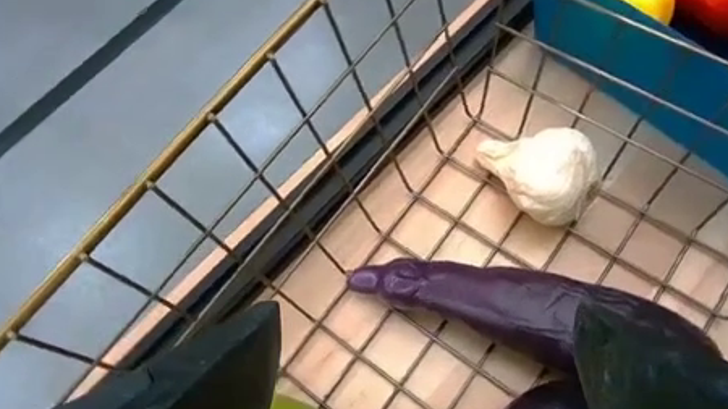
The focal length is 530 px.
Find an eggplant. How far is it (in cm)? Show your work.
Position in the image: (510, 301)
Opposite edges: (523, 351), (543, 273)
Span in the image = √((543 - 523)² + (351 - 273)²) = 81 px
True span ≈ 3.4 cm
Distance = focal length · true span / span in the image = 530 · 3.4 / 81 = 22.2 cm
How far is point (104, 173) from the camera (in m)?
1.30
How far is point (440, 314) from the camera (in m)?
0.24
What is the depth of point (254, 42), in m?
1.42
